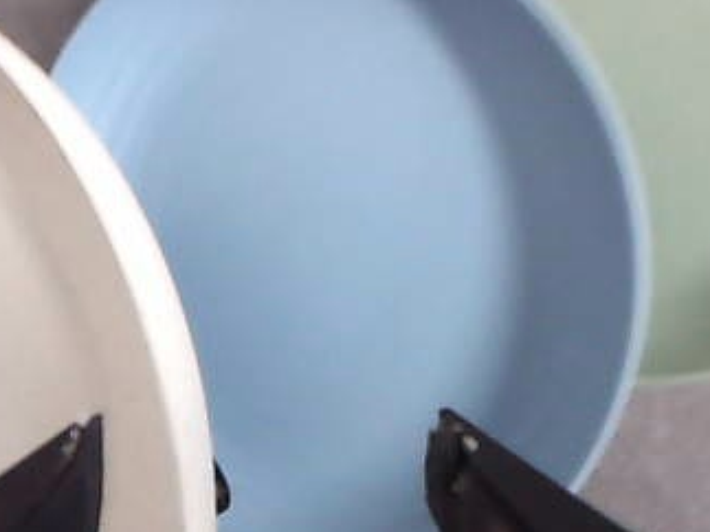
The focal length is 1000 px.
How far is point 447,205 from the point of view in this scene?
27.7 cm

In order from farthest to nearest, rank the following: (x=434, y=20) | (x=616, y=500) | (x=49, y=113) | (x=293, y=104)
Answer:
(x=616, y=500) → (x=293, y=104) → (x=434, y=20) → (x=49, y=113)

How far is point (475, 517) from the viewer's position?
11.3 cm

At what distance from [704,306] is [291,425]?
6.38 inches

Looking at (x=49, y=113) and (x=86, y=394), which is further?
(x=86, y=394)

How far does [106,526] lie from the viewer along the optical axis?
18.2cm

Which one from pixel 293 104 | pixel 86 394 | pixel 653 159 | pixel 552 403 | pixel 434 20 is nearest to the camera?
pixel 86 394

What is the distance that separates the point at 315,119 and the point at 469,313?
7.3cm

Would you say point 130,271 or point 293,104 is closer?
point 130,271

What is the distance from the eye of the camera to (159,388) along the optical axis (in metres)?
0.163

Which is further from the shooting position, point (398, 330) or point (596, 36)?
point (596, 36)

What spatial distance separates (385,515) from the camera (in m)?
0.281

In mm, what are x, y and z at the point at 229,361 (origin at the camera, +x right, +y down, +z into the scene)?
(-39, 30, 312)

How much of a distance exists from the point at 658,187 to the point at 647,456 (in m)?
0.128

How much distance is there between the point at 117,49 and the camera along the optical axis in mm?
303

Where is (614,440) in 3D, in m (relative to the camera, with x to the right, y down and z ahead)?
(0.110, 0.075, 0.441)

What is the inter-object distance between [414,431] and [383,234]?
0.184 ft

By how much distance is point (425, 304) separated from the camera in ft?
0.920

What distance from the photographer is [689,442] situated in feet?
1.505

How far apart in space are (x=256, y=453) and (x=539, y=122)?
5.23 inches

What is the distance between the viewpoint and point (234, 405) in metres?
0.312

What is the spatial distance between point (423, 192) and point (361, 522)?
9.5cm

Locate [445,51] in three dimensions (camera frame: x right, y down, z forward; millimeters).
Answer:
(24, -59, 275)
